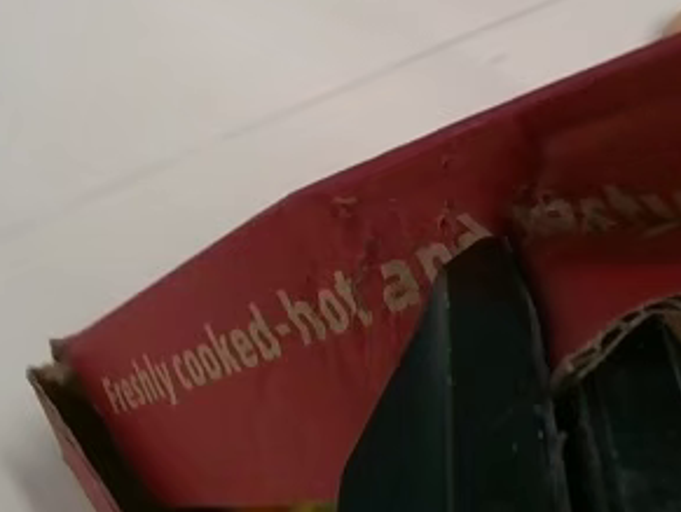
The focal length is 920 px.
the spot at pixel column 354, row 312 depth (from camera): 0.117 metres
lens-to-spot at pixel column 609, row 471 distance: 0.062 metres
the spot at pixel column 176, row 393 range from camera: 0.172 metres
